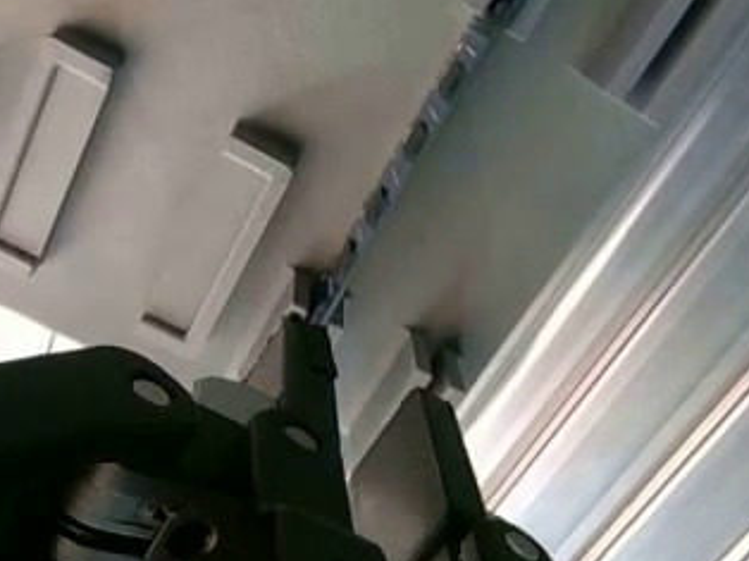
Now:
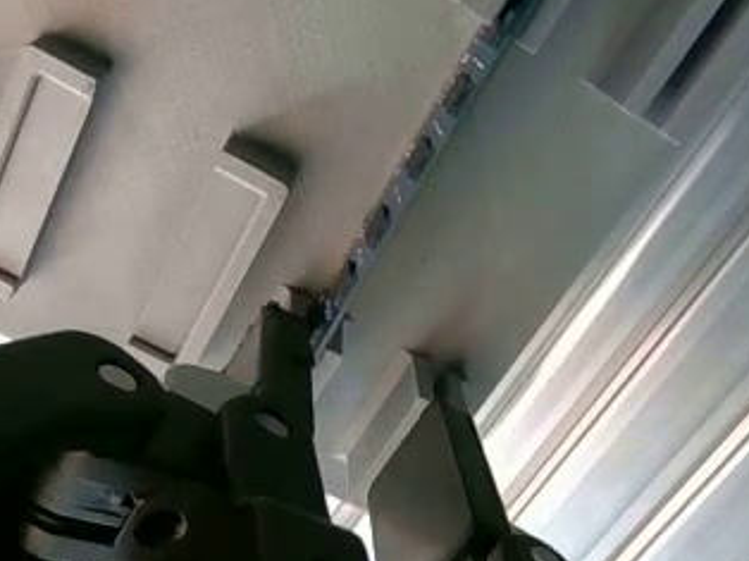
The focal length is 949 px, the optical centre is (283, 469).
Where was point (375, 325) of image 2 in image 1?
[375, 302]
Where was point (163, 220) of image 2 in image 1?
[173, 203]
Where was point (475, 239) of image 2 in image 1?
[469, 220]
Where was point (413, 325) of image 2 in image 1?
[411, 303]
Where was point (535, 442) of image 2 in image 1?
[527, 416]
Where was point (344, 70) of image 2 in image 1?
[345, 60]
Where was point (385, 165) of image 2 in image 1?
[383, 149]
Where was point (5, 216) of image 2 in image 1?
[25, 199]
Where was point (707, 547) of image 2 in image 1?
[693, 518]
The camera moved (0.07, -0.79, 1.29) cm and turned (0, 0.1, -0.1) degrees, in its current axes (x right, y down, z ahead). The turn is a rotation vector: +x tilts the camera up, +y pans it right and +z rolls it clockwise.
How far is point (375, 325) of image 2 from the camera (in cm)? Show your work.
Same point in image 1: (375, 302)
Lens distortion: small
Corrected for the turn = (375, 302) rotated by (0, -0.1, 0.1) degrees = (374, 302)
Parallax in y = 302 − 325 = -23 px
Pixels from centre = 302 − 469 = -167 px
Depth = (focal length × move down − pixels from centre × move ahead) / parallax = (949 × (-0.79) − (-167) × 1.29) / (-23) = (-749.71 − (-215.43)) / (-23) = -534.28 / (-23) = 23.2 cm
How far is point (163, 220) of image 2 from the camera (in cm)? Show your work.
Same point in image 1: (173, 203)
Lens distortion: small
Corrected for the turn = (173, 203) rotated by (0, -0.1, 0.1) degrees = (172, 203)
Parallax in y = 203 − 220 = -17 px
Pixels from centre = 203 − 469 = -266 px
Depth = (focal length × move down − pixels from centre × move ahead) / parallax = (949 × (-0.79) − (-266) × 1.29) / (-17) = (-749.71 − (-343.14)) / (-17) = -406.57 / (-17) = 23.9 cm
